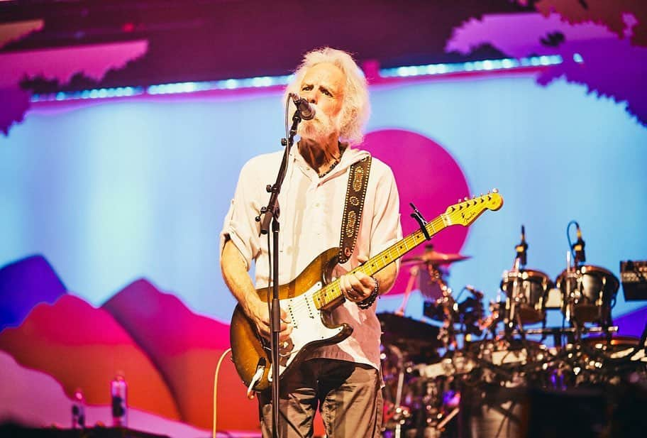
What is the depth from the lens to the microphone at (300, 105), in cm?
353.3
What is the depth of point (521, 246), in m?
6.83
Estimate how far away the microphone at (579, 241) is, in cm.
673.8
